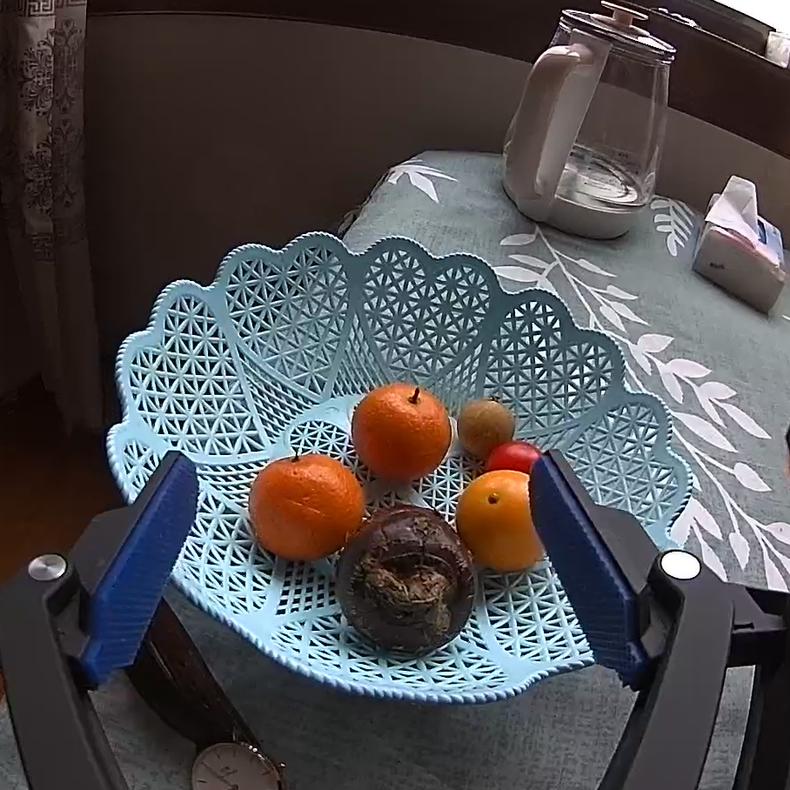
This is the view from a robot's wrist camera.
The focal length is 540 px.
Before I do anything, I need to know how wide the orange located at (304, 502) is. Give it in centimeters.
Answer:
The orange located at (304, 502): about 3.8 cm.
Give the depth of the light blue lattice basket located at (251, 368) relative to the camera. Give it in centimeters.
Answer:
Looks like 23.2 cm.
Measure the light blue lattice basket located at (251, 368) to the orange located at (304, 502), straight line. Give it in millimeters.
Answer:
Roughly 84 mm in a straight line.
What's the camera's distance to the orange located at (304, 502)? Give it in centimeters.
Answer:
About 16.4 cm from the camera.
